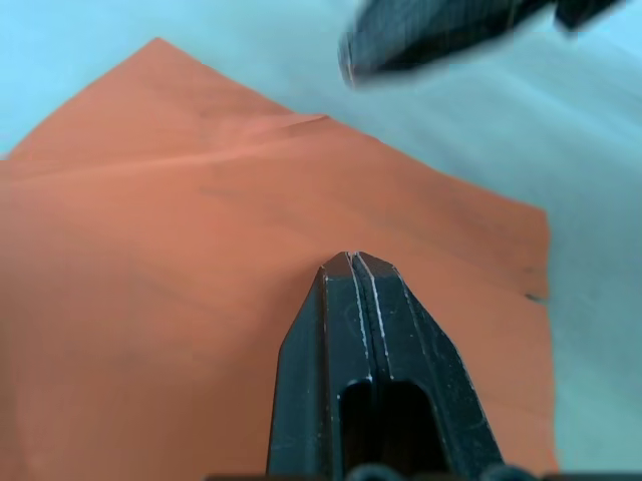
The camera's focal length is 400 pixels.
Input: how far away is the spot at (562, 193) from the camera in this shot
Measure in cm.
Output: 14.2cm from the camera.
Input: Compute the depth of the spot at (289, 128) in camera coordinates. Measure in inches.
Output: Roughly 4.9in from the viewpoint.
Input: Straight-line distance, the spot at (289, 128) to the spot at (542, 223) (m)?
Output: About 0.089m.
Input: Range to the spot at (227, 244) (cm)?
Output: Looks like 10.0cm.
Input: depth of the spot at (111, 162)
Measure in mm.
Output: It's roughly 105mm from the lens.
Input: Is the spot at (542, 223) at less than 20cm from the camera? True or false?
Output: true
